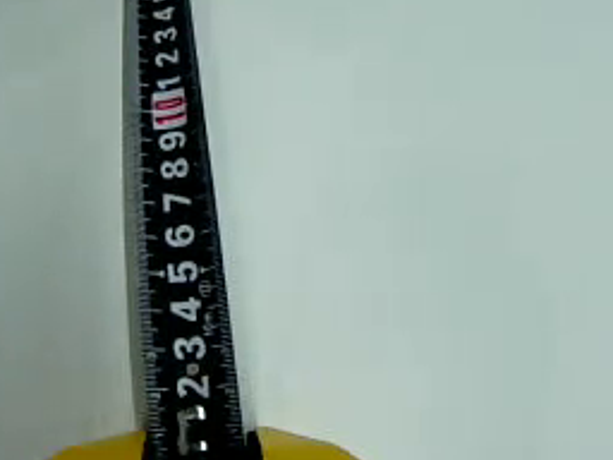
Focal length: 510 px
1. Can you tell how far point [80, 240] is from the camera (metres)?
Somewhere near 0.136 m.
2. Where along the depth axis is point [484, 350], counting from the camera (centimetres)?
Somewhere near 15.8 cm.
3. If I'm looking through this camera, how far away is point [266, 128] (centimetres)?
It's about 16.3 cm away.
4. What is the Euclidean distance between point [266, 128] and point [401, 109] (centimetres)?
Close to 5.2 cm.
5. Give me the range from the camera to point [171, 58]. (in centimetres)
The depth is 15.0 cm.
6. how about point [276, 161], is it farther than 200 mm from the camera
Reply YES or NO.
NO
